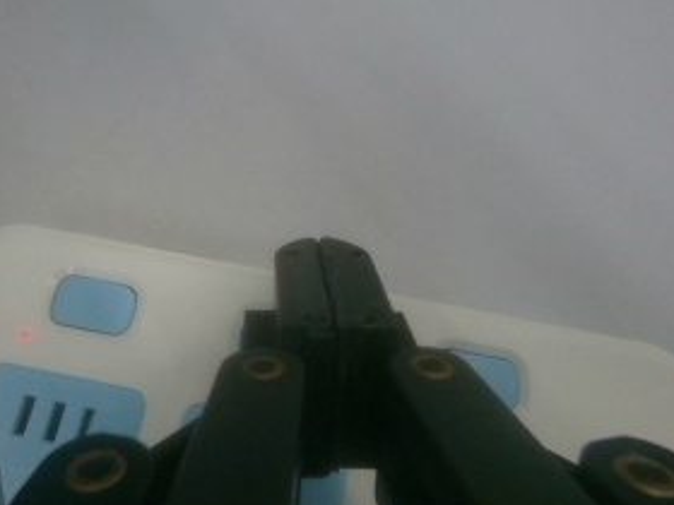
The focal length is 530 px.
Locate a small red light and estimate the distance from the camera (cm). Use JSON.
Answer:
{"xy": [25, 333], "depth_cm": 10.4}

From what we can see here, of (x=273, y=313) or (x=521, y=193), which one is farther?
(x=521, y=193)

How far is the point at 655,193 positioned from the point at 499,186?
5.0cm

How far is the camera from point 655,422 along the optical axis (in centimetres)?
12.0

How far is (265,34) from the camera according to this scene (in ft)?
0.580

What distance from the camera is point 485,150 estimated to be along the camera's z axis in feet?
0.570

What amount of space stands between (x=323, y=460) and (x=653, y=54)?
0.629ft

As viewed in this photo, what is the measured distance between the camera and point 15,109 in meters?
0.153

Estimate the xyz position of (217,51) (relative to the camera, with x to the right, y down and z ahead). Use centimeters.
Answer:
(-4.0, -6.8, 17.2)

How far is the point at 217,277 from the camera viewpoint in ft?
0.378

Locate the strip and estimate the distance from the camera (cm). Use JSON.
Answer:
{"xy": [61, 366], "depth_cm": 10.3}

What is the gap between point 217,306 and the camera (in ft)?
0.370

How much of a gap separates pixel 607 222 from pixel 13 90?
19.1 centimetres

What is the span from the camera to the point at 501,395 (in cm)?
11.6

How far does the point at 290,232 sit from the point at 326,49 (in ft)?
0.225

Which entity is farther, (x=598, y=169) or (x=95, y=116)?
(x=598, y=169)

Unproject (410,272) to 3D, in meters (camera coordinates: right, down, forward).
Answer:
(0.021, 0.006, 0.155)

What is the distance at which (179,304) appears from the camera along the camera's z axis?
0.111 meters

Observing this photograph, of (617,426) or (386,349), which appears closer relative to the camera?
(386,349)
